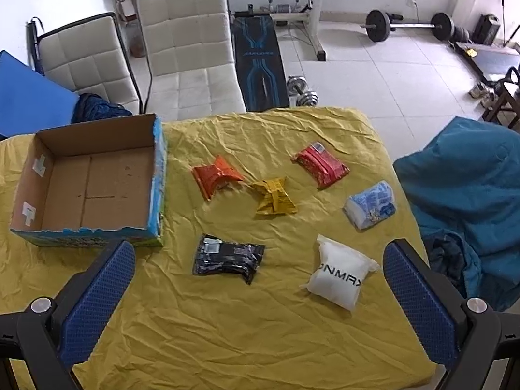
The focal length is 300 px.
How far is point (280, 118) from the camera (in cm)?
71.4
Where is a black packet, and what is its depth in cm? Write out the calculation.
Pixel: (227, 257)
Edge pixels: (195, 253), (259, 265)
Size in pixels = sqrt((259 - 195)^2 + (265 - 253)^2) = 65 px
Physical size ≈ 11.6 cm
Distance from the camera = focal length * physical size / size in pixels = 300 * 11.6 / 65 = 53.5 cm
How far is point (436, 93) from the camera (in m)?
1.844
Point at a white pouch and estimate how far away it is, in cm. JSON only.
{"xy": [339, 279], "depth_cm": 44.7}
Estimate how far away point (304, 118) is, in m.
0.713
